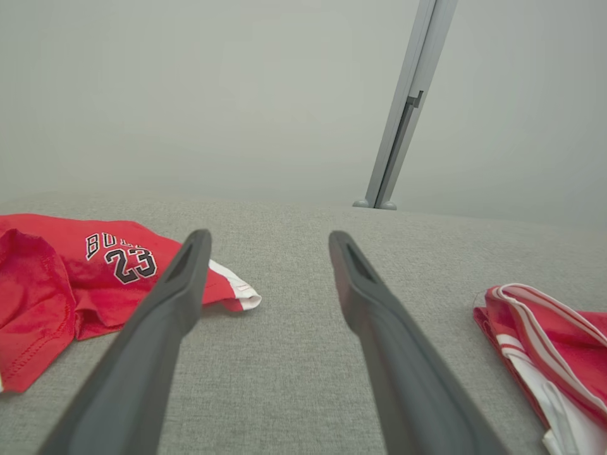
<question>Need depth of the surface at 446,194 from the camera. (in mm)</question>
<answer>It's roughly 786 mm from the lens.</answer>
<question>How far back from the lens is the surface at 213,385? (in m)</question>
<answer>About 0.199 m from the camera.</answer>
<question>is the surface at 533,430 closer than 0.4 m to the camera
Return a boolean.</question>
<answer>True</answer>
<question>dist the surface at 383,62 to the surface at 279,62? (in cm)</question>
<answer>They're about 20.6 cm apart.</answer>
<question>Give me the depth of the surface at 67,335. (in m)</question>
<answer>Maybe 0.202 m.</answer>
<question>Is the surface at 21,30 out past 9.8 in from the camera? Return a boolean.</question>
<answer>True</answer>
